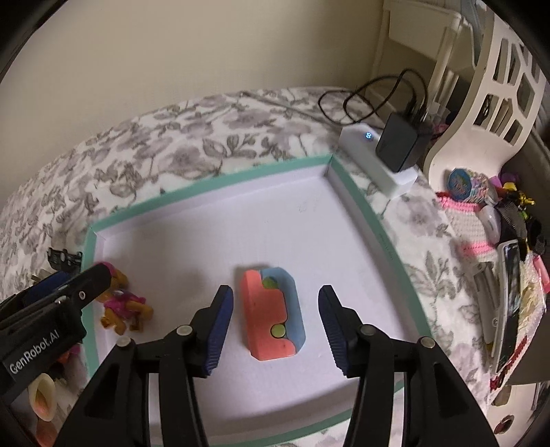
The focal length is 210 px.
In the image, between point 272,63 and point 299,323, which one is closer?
point 299,323

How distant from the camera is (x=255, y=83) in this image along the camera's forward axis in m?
0.375

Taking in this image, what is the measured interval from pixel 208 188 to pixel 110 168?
221 mm

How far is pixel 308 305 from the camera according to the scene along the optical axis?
169 millimetres

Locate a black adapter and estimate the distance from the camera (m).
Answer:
(400, 141), 0.177 m

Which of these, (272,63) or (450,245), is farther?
(272,63)

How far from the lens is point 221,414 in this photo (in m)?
0.122

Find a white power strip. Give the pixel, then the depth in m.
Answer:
(378, 162), 0.219 m

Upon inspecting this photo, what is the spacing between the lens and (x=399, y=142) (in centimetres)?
17.8

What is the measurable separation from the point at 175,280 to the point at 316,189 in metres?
0.174

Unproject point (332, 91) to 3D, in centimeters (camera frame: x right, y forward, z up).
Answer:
(12.7, 36.3, 31.0)

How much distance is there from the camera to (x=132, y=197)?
0.735ft

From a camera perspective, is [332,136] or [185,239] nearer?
[185,239]

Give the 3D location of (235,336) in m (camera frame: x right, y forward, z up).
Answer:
(-0.031, 0.156, -0.081)

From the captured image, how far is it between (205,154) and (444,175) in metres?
0.375

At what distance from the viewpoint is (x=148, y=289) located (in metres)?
0.172

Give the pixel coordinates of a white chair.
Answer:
(481, 113)

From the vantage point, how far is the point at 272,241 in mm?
196

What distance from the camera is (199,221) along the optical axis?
0.207 m

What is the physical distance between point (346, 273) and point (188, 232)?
0.518 feet
